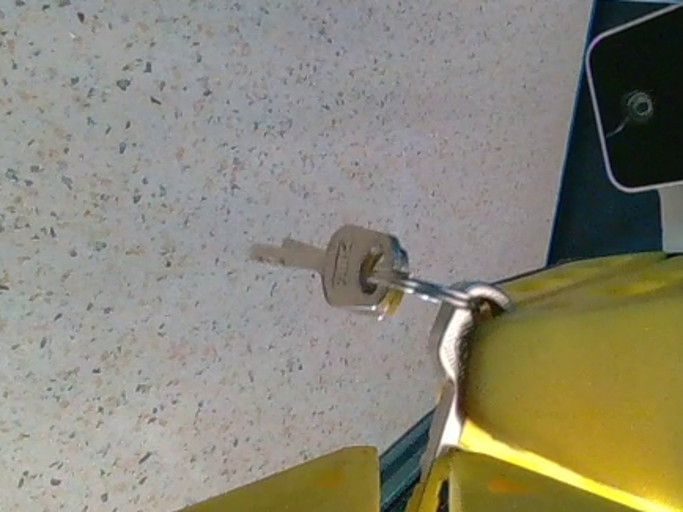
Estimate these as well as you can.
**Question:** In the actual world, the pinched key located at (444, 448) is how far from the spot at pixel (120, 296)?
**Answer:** 143 mm.

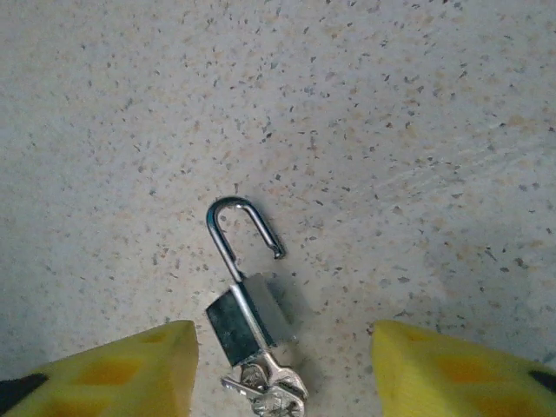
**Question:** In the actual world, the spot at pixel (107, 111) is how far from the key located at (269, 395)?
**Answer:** 188 mm.

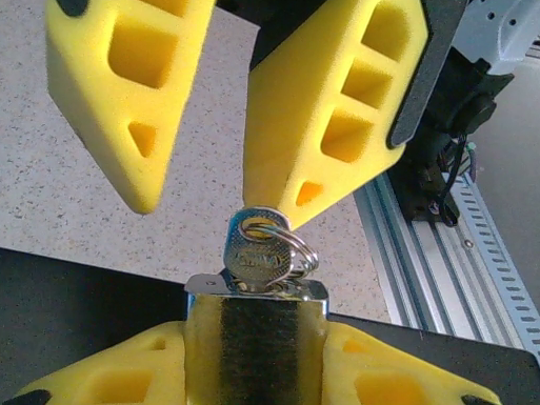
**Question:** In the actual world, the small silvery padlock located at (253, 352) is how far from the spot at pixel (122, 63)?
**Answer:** 60 mm.

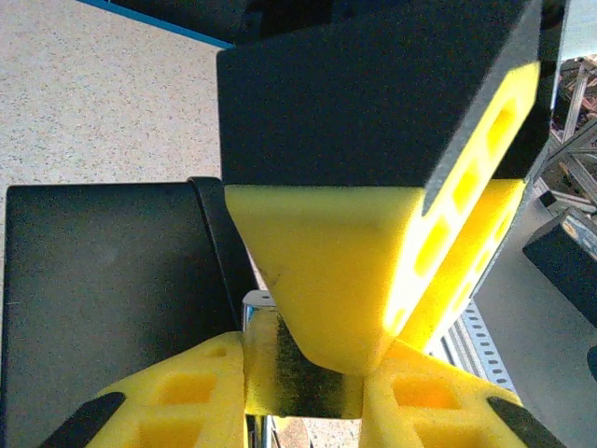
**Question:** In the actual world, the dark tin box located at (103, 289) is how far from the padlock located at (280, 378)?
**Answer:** 79 mm.

